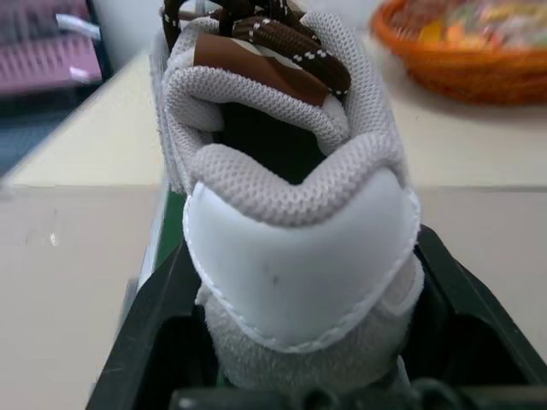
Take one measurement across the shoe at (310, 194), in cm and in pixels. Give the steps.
True size ≈ 4.2 cm
Edge pixels: (183, 223), (405, 173)
Size in pixels = √((405 − 183)² + (223 − 173)²) = 228 px
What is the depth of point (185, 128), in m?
0.066
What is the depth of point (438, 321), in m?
0.061
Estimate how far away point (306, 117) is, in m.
0.063
